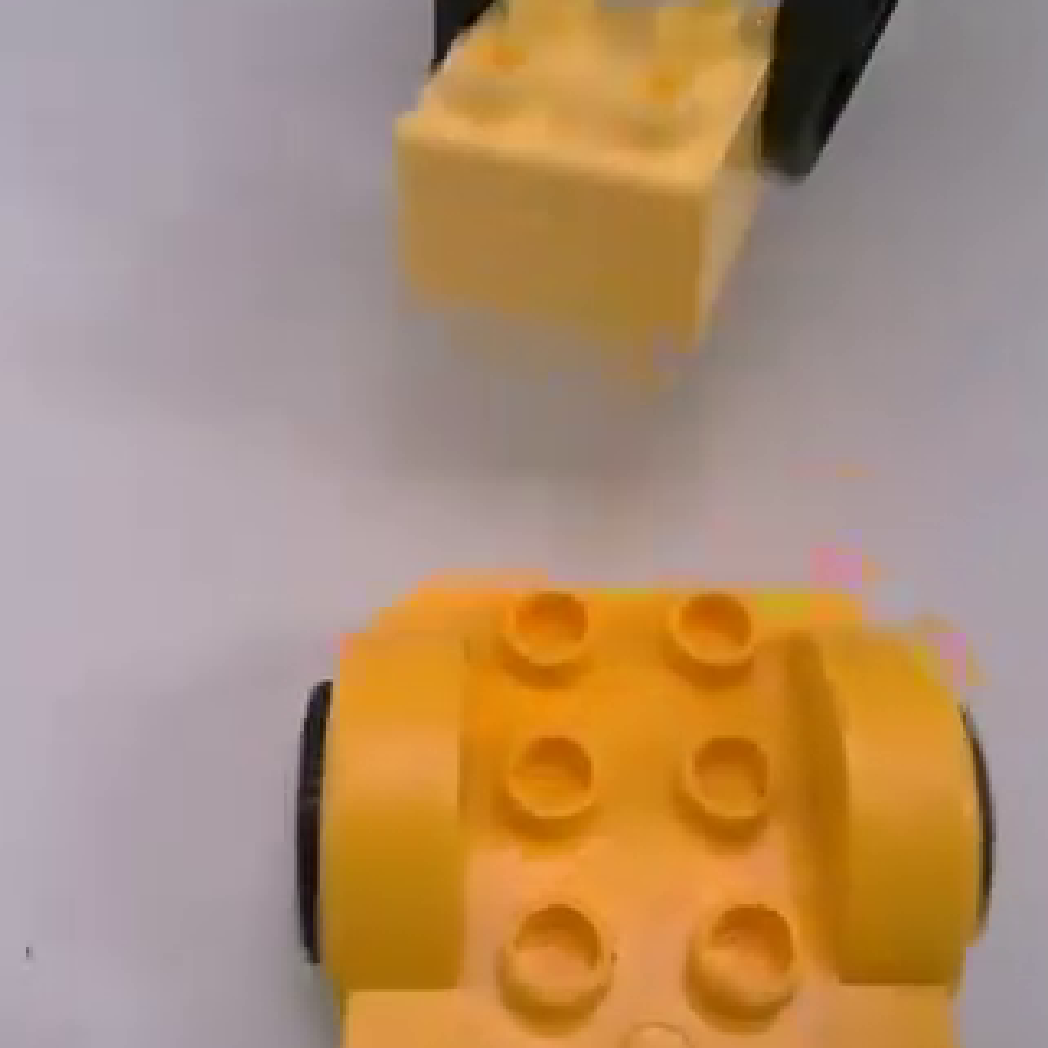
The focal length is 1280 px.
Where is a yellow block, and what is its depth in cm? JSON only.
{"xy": [582, 138], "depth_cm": 12.5}
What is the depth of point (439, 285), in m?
0.136
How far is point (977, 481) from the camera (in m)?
0.174
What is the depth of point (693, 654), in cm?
12.3
